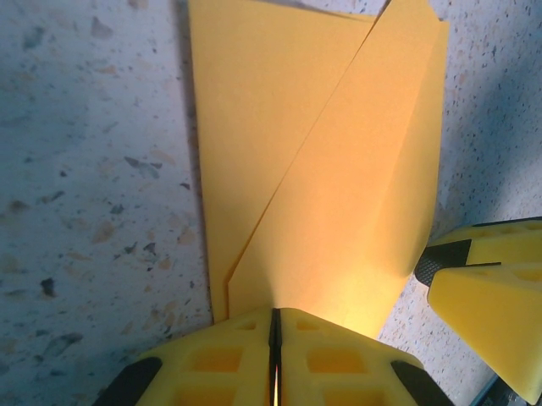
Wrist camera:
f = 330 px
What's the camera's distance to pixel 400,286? 14.1 cm
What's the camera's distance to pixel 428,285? 14.8 cm
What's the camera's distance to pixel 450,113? 12.8 cm
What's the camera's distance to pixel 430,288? 12.0 cm
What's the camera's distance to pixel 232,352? 7.0 cm
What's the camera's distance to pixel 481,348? 10.4 cm
